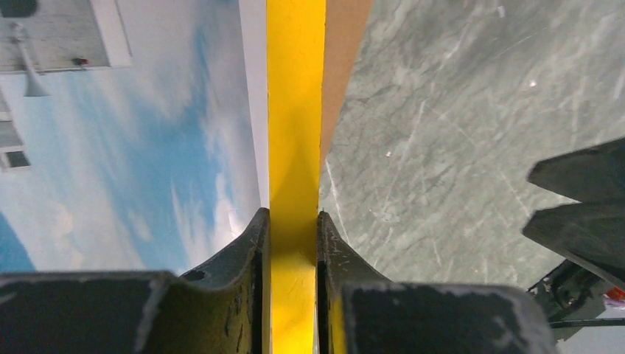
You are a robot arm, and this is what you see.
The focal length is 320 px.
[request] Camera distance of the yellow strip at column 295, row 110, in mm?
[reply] Looks like 110 millimetres.
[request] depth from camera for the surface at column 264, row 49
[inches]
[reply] The camera is 7.6 inches from the surface at column 264, row 49.
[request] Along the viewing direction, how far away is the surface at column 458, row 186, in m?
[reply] Somewhere near 0.275 metres.
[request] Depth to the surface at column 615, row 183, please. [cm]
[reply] I'd estimate 15.9 centimetres.
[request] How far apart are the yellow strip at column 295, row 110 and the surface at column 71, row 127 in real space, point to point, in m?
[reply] ~0.151 metres
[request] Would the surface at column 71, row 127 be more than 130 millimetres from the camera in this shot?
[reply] Yes
